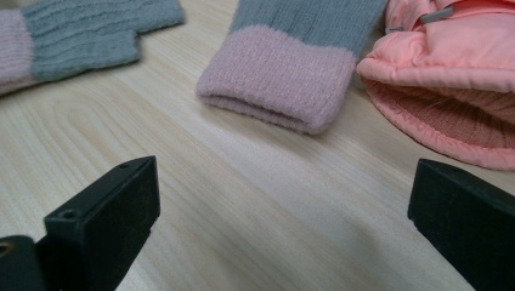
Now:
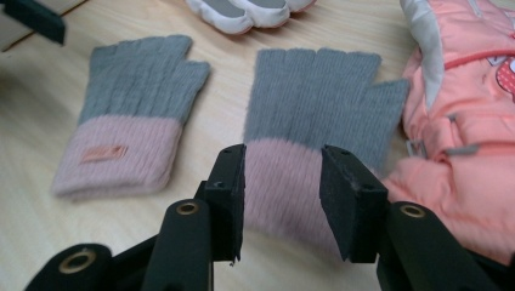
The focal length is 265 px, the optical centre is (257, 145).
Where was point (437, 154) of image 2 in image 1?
[414, 26]
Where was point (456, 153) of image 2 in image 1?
[431, 19]
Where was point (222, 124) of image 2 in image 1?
[208, 27]
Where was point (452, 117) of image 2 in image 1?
out of view
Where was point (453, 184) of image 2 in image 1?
[425, 43]
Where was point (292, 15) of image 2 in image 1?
out of view
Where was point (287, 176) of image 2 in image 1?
[267, 54]
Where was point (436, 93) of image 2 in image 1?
out of view
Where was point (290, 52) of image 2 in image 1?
out of view
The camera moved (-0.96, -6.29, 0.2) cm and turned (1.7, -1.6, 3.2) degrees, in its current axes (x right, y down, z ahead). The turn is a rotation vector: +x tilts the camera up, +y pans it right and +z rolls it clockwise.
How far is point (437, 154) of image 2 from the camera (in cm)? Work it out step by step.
Same point in image 1: (414, 26)
Lens distortion: small
Without the rotation = (414, 26) rotated by (-1.7, 1.6, -3.2) degrees = (415, 25)
Parallax in y = 25 − 154 = -129 px
Pixels from centre = 25 − 145 = -120 px
Depth = (focal length × move down − pixels from centre × move ahead) ÷ parallax = (265 × (-6.29) − (-120) × 0.2) ÷ (-129) = (-1666.85 − (-24)) ÷ (-129) = -1642.85 ÷ (-129) = 12.7 cm
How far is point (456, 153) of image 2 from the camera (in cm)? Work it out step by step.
Same point in image 1: (431, 19)
Lens distortion: small
Without the rotation = (431, 19) rotated by (-1.7, 1.6, -3.2) degrees = (432, 17)
Parallax in y = 17 − 153 = -136 px
Pixels from centre = 17 − 145 = -128 px
Depth = (focal length × move down − pixels from centre × move ahead) ÷ parallax = (265 × (-6.29) − (-128) × 0.2) ÷ (-136) = (-1666.85 − (-25.6)) ÷ (-136) = -1641.25 ÷ (-136) = 12.1 cm
